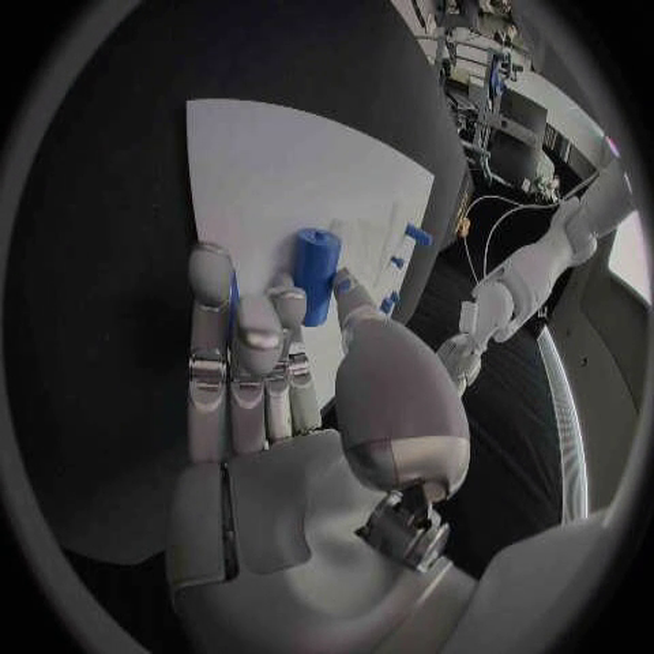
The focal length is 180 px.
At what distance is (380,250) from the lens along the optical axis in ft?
0.770

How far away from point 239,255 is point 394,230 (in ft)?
0.702

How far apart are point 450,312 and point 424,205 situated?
170.0cm

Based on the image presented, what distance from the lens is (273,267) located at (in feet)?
0.435

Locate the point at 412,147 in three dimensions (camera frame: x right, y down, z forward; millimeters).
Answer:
(121, -192, 183)

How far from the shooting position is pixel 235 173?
80 millimetres

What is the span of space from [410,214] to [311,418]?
285 mm

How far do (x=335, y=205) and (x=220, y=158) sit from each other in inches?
3.90

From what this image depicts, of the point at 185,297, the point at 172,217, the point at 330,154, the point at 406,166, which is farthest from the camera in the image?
the point at 406,166

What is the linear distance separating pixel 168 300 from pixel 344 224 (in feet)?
0.494

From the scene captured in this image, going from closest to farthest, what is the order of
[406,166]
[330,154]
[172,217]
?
[172,217], [330,154], [406,166]

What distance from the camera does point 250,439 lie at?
0.081 m

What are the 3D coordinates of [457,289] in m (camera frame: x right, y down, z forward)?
(1.728, -0.378, 1.947)

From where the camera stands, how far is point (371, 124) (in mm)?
125

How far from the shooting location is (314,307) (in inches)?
5.68

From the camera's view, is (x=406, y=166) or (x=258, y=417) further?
(x=406, y=166)

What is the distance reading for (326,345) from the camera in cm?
24.0

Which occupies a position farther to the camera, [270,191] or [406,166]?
[406,166]

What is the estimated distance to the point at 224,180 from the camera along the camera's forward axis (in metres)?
0.078

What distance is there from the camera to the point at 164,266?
0.251 feet

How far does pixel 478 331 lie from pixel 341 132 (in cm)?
35.5

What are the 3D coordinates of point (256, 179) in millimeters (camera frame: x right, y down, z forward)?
(-38, -70, 91)

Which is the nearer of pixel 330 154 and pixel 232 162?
pixel 232 162
